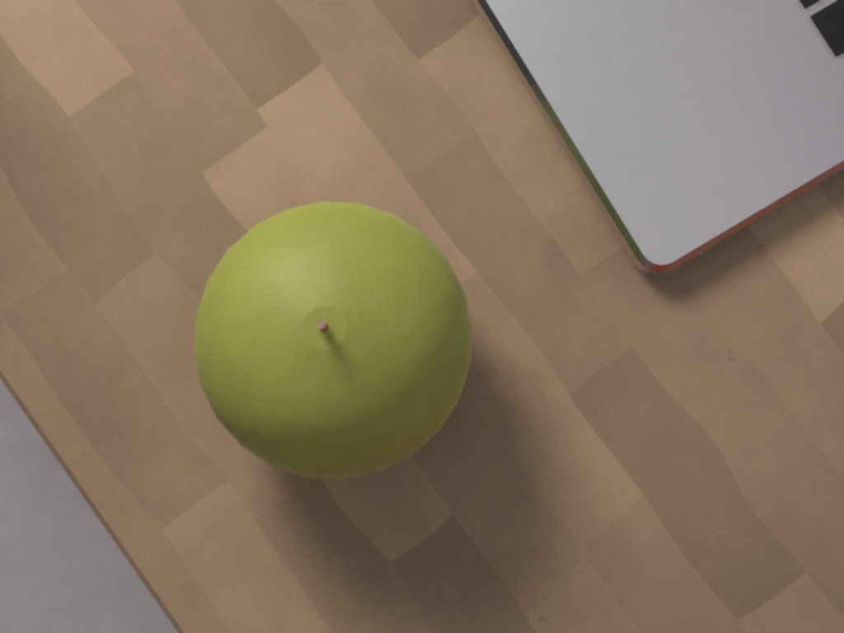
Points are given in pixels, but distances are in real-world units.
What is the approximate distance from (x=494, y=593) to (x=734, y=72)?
0.188 metres

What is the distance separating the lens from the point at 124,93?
1.471 feet

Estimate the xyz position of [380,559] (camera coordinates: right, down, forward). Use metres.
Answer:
(-0.014, 0.079, 0.432)

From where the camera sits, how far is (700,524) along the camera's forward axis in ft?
1.418

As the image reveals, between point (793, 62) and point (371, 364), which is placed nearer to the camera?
point (371, 364)

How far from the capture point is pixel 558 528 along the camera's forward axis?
0.432 metres

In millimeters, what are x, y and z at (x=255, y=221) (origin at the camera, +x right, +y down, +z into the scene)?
(-56, -32, 444)

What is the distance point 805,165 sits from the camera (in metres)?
0.432

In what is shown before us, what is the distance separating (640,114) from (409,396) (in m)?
0.133

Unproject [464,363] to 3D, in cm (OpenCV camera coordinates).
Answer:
(1.2, 1.4, 38.7)

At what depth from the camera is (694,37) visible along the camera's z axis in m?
0.437

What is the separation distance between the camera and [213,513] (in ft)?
1.422

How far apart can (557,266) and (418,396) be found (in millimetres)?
92

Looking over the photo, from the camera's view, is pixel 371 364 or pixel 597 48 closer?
pixel 371 364

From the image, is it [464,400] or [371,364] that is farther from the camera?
[464,400]

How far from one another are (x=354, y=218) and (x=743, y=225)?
13.4 cm

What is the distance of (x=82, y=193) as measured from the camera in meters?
0.445

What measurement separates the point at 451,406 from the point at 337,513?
0.068 meters

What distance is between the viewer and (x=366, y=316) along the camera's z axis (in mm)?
364

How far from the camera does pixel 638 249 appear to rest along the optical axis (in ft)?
1.411

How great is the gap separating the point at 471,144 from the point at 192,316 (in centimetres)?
10.9
